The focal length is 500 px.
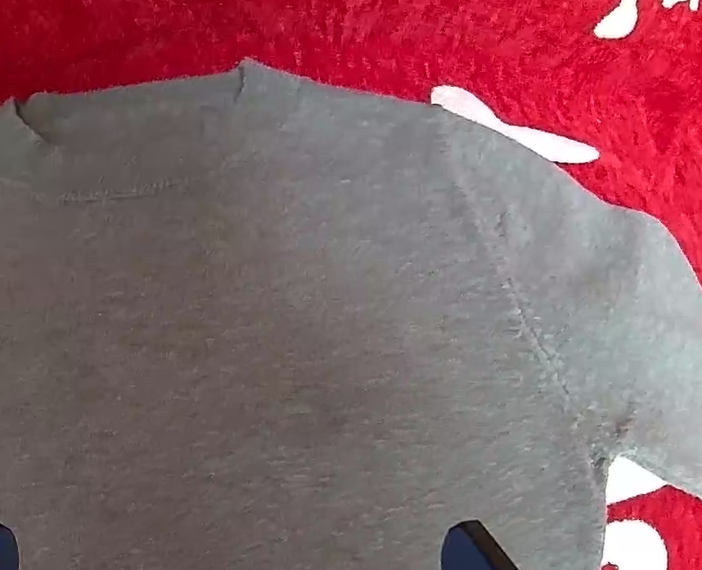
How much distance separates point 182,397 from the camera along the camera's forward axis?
188 millimetres

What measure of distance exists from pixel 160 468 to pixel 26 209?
0.15 metres

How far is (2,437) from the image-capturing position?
0.17 m

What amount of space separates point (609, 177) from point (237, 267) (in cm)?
24.8

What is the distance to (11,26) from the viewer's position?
7.57 inches

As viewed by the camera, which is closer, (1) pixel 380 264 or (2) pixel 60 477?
(2) pixel 60 477

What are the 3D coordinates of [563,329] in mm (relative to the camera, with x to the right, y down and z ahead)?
(104, 17, 232)

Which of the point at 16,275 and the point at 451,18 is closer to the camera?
the point at 16,275

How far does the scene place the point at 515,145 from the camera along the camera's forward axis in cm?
27.9

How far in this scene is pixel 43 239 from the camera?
20.8 centimetres

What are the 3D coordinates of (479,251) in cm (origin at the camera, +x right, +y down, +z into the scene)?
(6.3, -1.8, 24.1)

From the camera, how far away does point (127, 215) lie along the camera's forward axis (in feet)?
0.72

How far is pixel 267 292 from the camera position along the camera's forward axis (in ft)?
0.70

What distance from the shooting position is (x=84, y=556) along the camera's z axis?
0.502ft

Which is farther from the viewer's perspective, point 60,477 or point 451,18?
point 451,18

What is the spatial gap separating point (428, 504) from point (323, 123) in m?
0.19

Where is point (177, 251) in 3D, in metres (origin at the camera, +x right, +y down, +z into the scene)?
(-0.075, -0.016, 0.215)

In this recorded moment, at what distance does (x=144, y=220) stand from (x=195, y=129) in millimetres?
61

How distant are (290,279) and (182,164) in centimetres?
8.2

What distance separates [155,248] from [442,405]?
142 mm

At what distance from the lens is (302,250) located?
0.738 feet
